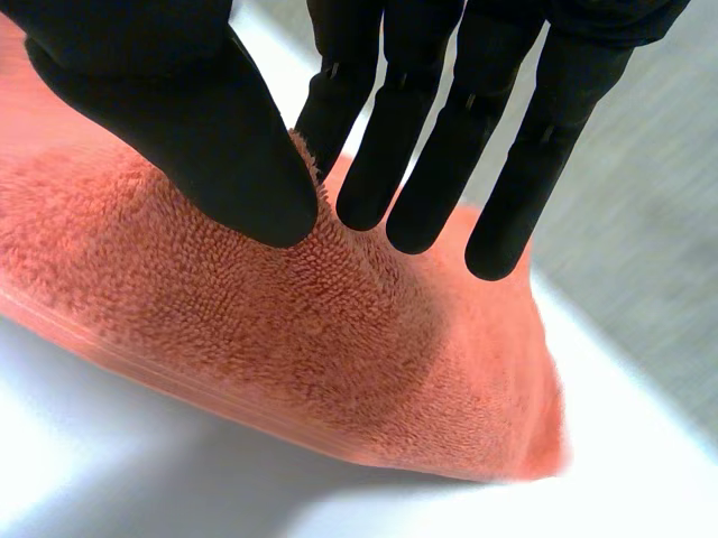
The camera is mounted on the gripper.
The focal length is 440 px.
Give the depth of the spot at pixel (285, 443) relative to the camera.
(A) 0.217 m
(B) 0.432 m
A
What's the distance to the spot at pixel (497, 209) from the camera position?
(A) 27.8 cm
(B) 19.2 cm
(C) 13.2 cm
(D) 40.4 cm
C
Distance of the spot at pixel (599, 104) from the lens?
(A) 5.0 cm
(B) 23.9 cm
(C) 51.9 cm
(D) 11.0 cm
C
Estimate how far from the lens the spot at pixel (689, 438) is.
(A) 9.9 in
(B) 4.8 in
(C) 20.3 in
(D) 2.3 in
C
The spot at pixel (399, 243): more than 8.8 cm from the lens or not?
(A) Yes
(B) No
A
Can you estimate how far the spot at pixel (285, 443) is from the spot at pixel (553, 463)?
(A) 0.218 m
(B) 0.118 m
A
